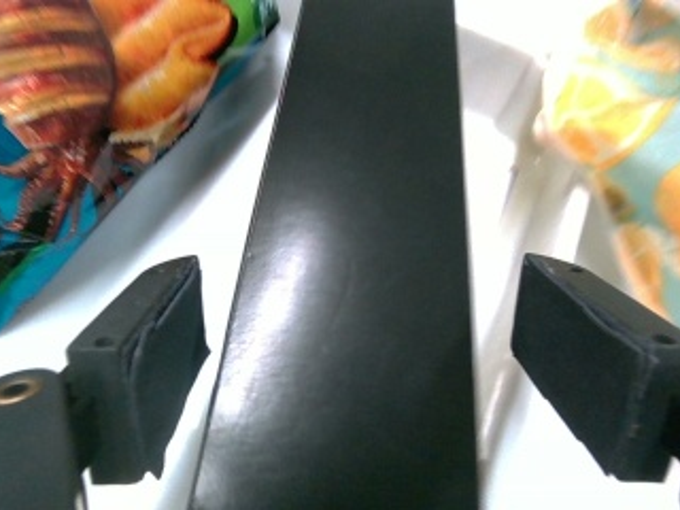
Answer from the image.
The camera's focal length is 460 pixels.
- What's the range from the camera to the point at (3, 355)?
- About 128 mm from the camera.
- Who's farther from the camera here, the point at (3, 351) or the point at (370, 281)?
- My answer is the point at (3, 351).
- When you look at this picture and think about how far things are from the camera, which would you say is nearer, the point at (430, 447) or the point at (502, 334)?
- The point at (430, 447) is in front.
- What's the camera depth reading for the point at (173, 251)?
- About 153 mm from the camera.
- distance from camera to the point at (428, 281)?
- Close to 82 mm.
